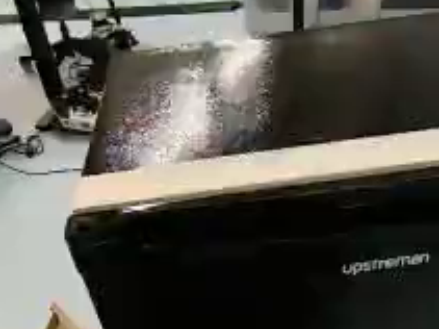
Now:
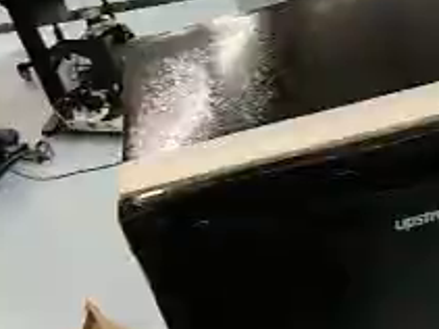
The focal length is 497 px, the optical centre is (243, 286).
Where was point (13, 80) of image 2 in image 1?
[14, 71]
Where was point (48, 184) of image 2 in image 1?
[35, 179]
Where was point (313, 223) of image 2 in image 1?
[267, 258]
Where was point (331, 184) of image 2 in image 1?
[288, 221]
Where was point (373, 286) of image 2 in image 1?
[324, 324]
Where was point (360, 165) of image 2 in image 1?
[318, 206]
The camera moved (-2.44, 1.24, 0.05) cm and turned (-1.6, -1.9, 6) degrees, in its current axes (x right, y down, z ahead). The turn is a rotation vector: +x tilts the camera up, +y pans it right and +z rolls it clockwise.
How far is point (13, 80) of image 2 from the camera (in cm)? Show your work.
Match in image 1: (14, 71)
Lens distortion: small
Without the rotation = (14, 71) rotated by (1.6, 1.9, -6) degrees = (9, 82)
Parallax in x = 9 - 13 = -4 px, too small to triangulate
Depth ~ 312.0 cm
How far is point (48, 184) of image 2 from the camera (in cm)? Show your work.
Match in image 1: (35, 179)
Lens distortion: small
Without the rotation = (35, 179) rotated by (1.6, 1.9, -6) degrees = (42, 187)
Parallax in x = 42 - 48 = -6 px, too small to triangulate
Depth ~ 207.5 cm
